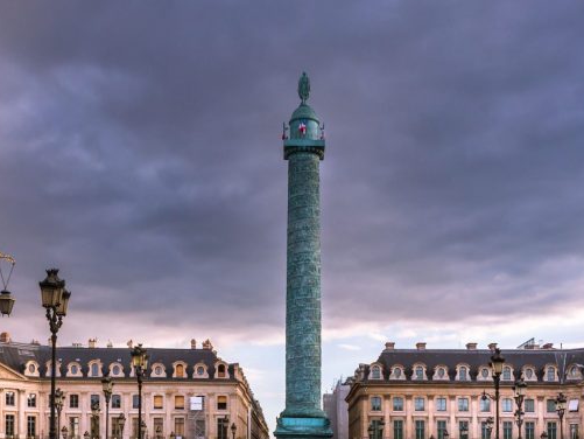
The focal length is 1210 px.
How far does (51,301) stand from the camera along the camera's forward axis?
3188 cm

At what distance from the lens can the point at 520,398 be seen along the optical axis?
65.1 m

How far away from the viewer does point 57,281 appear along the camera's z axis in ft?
105

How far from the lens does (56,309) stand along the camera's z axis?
3249 centimetres

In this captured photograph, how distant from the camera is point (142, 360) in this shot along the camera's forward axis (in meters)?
47.2
